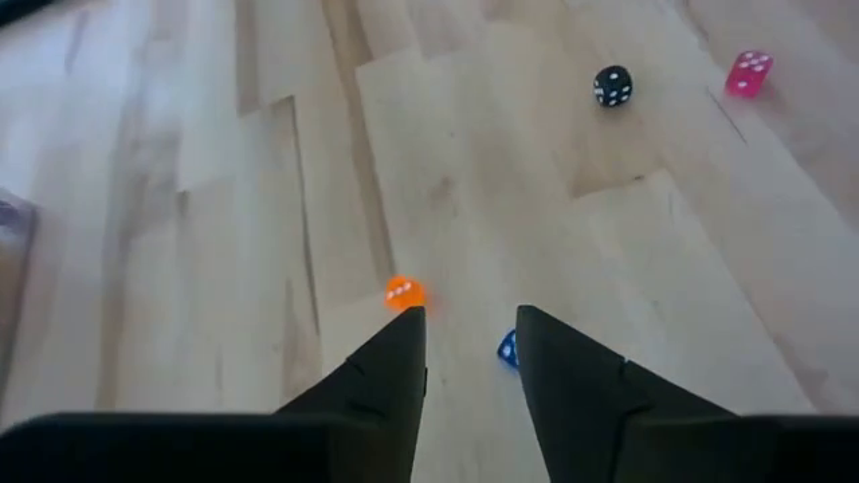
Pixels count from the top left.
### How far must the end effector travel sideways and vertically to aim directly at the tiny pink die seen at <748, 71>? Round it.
0.13 meters right and 0.06 meters up

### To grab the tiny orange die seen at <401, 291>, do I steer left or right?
left

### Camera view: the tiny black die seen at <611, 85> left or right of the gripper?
right

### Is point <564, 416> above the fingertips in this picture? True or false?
false

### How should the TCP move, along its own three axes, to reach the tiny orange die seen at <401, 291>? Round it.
0.02 meters left, 0.03 meters down and 0.07 meters forward

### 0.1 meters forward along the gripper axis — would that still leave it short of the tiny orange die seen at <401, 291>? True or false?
false

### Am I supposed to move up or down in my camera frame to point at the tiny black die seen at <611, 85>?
up

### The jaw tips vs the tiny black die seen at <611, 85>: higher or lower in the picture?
lower

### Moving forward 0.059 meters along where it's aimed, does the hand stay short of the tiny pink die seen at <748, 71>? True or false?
true

